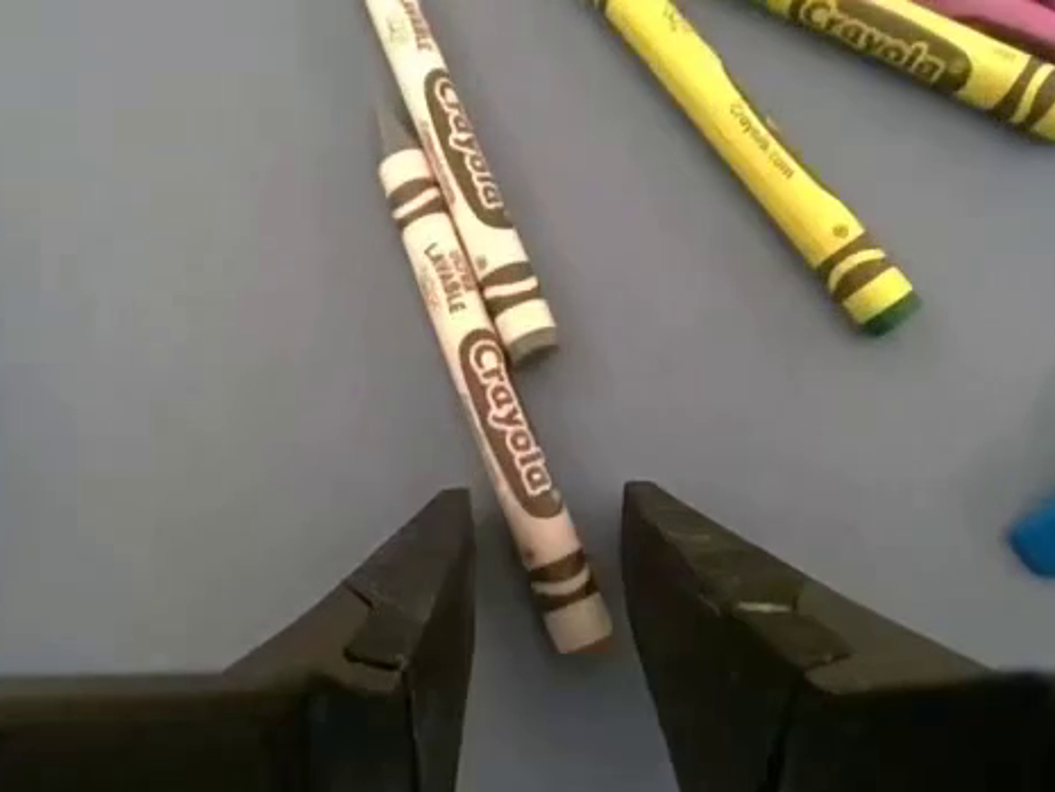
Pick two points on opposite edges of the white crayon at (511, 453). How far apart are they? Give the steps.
Real span ~ 8.6 cm
Endpoints: (382, 122), (588, 648)
Span in pixels = sqrt((588 - 382)**2 + (648 - 122)**2) = 565 px
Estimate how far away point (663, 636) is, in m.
0.088
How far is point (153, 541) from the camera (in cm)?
11.2
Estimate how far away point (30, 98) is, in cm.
12.7
